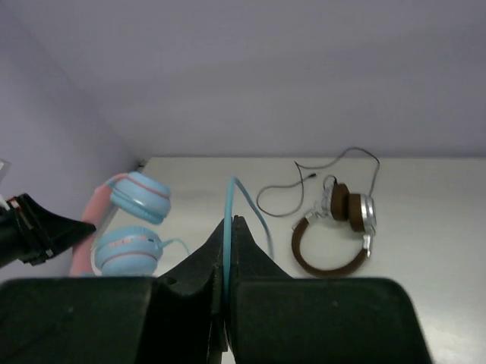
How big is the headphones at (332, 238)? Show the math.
Real size ≈ 18.3 cm
Opposite edges: (310, 274), (362, 194)
Size in the image = √((362 − 310)² + (274 − 194)²) = 95 px
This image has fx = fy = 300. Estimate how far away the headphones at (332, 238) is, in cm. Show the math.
Distance from the camera = focal length × real size / size in the image = 300 × 18.3 / 95 = 57.8 cm
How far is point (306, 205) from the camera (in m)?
0.695
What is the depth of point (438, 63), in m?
0.513
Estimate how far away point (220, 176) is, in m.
0.850
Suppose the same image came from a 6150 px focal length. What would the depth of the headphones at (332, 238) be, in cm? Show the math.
Distance from the camera = focal length × real size / size in the image = 6150 × 18.3 / 95 = 1184.7 cm
